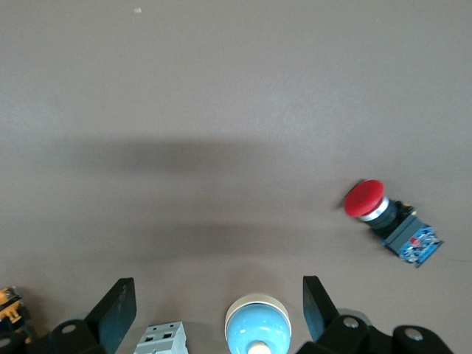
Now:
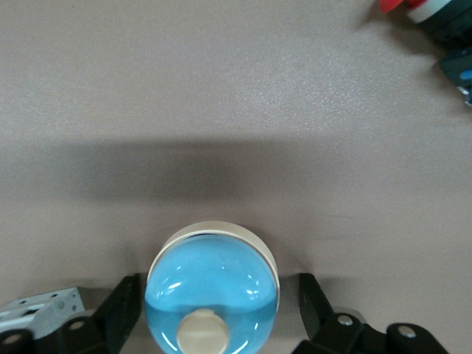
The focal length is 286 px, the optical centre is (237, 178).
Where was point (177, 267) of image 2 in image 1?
[244, 319]
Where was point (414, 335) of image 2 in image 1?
on the gripper
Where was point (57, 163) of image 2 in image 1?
[179, 260]
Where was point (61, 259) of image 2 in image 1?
[175, 307]
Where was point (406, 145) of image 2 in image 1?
[354, 262]
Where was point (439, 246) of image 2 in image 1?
[368, 310]
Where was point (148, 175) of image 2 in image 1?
[226, 269]
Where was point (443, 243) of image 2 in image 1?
[370, 309]
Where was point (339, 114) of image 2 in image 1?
[323, 246]
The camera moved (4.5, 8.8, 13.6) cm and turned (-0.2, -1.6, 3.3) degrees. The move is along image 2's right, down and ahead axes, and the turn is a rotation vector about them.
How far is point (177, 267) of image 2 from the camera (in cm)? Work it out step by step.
In image 1: (244, 319)
Lens distortion: small
Without the rotation = (244, 319) rotated by (0.2, 1.6, -3.3) degrees = (260, 317)
Parallax in x = 260 - 177 = 83 px
Pixels from centre = 260 - 237 = 23 px
Depth = (focal length * move right - pixels from centre * move ahead) / parallax = (286 * 4.5 - 23 * 13.6) / 83 = (1287 - 312.8) / 83 = 974.2 / 83 = 11.7 cm
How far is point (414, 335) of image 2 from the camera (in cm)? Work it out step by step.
In image 1: it moves with the camera, so can't triangulate
Depth ~ 9.3 cm
